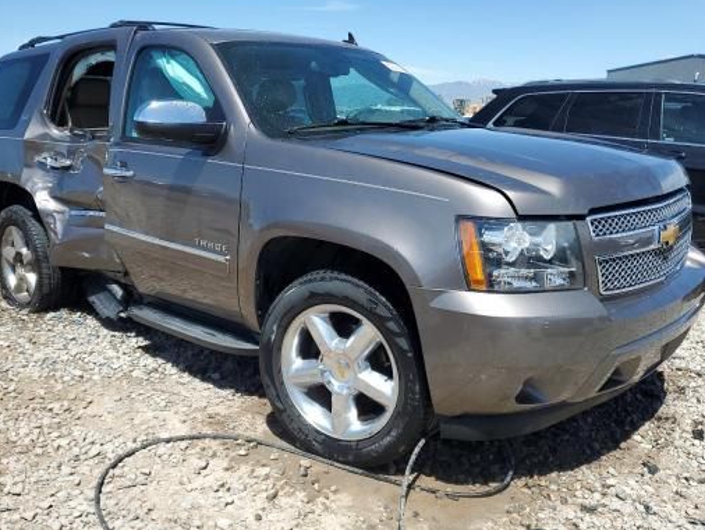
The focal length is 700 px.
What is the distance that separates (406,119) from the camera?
3827 millimetres

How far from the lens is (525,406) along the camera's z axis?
2700 mm

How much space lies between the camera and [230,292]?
3415mm

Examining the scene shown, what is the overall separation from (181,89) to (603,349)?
2.50 m

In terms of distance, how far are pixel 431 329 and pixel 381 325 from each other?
0.80 ft

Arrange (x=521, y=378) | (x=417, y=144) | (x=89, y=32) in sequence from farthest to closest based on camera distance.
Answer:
(x=89, y=32)
(x=417, y=144)
(x=521, y=378)

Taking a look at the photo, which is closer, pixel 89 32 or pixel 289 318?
pixel 289 318

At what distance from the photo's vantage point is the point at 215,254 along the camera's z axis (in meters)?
3.41

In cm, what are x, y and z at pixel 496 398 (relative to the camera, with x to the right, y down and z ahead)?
(54, 50, 267)

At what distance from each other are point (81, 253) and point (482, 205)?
9.52 ft

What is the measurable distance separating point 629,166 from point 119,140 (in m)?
2.69

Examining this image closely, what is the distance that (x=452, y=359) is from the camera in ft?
8.64

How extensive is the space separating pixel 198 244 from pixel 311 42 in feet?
4.86

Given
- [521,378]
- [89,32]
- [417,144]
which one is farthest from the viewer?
[89,32]

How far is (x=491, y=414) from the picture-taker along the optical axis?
2.75 metres

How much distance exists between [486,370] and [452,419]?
0.30m

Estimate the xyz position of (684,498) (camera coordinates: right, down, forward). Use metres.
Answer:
(1.37, 0.96, 2.96)

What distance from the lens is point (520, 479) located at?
3.08m

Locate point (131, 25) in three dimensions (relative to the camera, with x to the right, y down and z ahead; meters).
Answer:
(-1.33, -1.44, 4.15)

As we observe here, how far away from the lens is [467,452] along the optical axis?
328 cm

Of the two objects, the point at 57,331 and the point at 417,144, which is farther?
the point at 57,331

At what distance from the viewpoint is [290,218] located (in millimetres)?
3030

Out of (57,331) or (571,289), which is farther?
(57,331)
